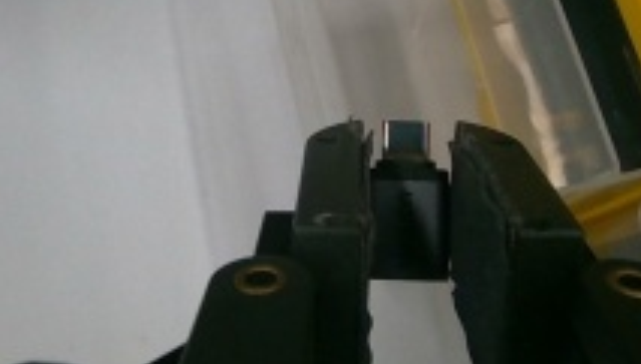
The additional distance from the camera to the surface at (19, 55), beyond the surface at (507, 320), is 0.202 meters.
The additional distance from the camera to the surface at (4, 151), beyond the surface at (594, 172), is 0.086 meters.
The additional distance from the camera to the surface at (633, 185), beyond the surface at (410, 133), is 0.086 meters.
Along the camera's viewing axis, the surface at (434, 221) is 0.089 meters out.
The distance from the surface at (410, 133) to the surface at (434, 221) is 0.012 meters.
The distance of the surface at (633, 185) from the surface at (507, 320) is about 0.121 meters.
